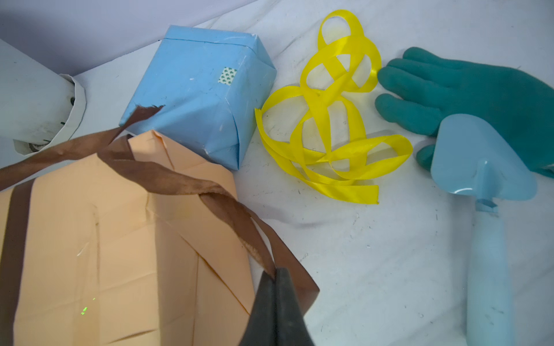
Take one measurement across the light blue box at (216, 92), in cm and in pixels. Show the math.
Real span ≈ 14.0 cm
Edges: (148, 66), (257, 108)
Apparent span = sqrt((257 - 148)^2 + (108 - 66)^2) = 117 px
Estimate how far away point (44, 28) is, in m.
0.366
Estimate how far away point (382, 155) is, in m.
0.218
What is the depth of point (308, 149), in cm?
24.4
